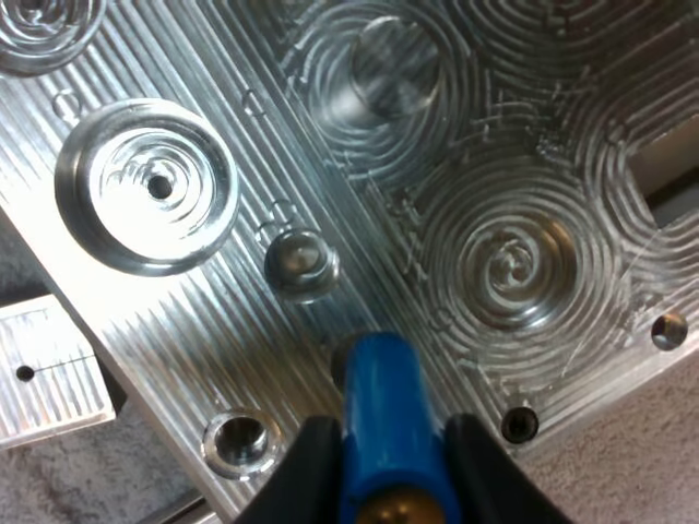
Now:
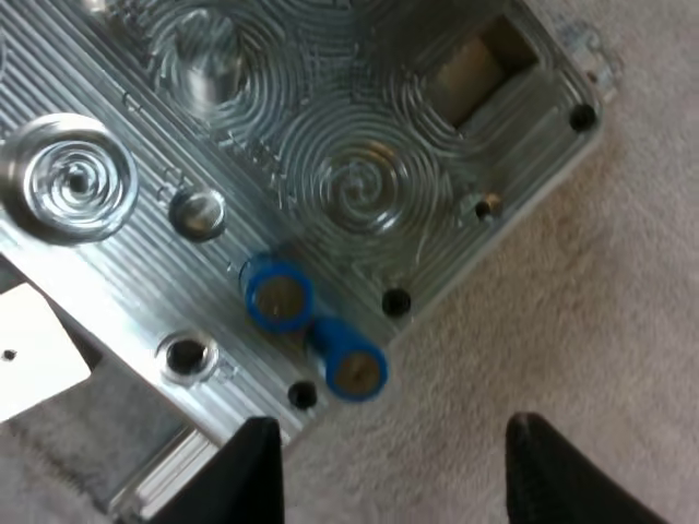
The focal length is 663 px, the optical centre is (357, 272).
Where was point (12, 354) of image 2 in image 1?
[29, 373]
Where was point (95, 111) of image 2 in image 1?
[204, 106]
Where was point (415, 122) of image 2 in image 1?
[605, 201]
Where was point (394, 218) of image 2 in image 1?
[545, 317]
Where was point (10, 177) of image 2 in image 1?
[75, 165]
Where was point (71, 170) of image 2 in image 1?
[155, 169]
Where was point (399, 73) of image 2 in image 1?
[602, 132]
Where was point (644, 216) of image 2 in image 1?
out of view
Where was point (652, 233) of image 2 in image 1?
out of view
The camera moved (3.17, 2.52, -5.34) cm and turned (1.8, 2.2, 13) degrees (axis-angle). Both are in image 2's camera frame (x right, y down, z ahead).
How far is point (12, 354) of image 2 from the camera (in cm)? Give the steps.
In image 1: (29, 373)
Lens distortion: small
Without the rotation = (29, 373) rotated by (-1.8, -2.2, -13) degrees = (29, 473)
Disparity in y = 473 - 354 = 119 px
Pixels from centre = 473 - 272 = 201 px
Depth = (focal length × move down - pixels from centre × move ahead) / disparity = (663 × 2.52 - 201 × (-5.34)) / 119 = (1670.76 - (-1073.34)) / 119 = 2744.1 / 119 = 23.1 cm
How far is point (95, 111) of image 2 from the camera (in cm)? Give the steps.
In image 1: (204, 106)
Lens distortion: small
Without the rotation = (204, 106) rotated by (-1.8, -2.2, -13) degrees = (147, 168)
Disparity in y = 168 - 111 = 57 px
Pixels from centre = 168 - 272 = -104 px
Depth = (focal length × move down - pixels from centre × move ahead) / disparity = (663 × 2.52 - (-104) × (-5.34)) / 57 = (1670.76 - 555.36) / 57 = 1115.4 / 57 = 19.6 cm
